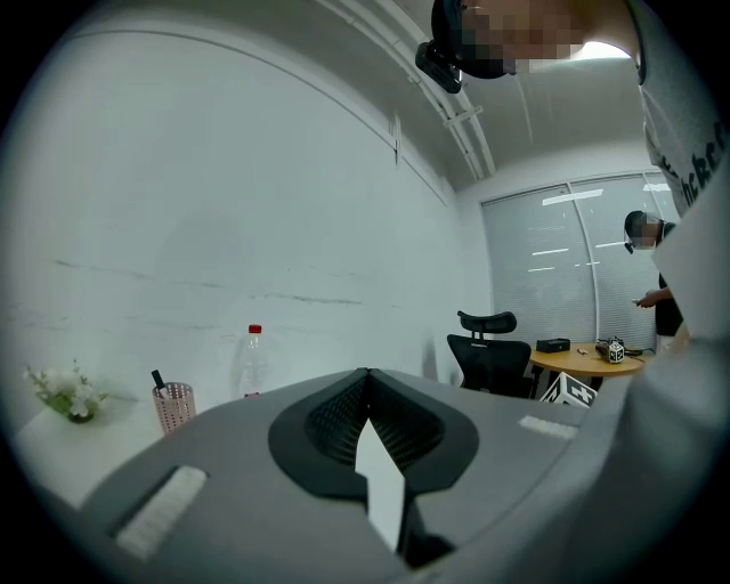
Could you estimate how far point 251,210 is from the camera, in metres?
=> About 0.425 metres from the camera.
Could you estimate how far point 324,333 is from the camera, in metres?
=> About 0.569 metres from the camera.
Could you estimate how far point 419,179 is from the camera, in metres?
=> About 1.168 metres from the camera.
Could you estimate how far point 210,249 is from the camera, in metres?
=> About 0.350 metres from the camera.
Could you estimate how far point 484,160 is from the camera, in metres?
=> About 1.411 metres from the camera.
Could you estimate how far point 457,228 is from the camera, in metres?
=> About 1.704 metres from the camera.
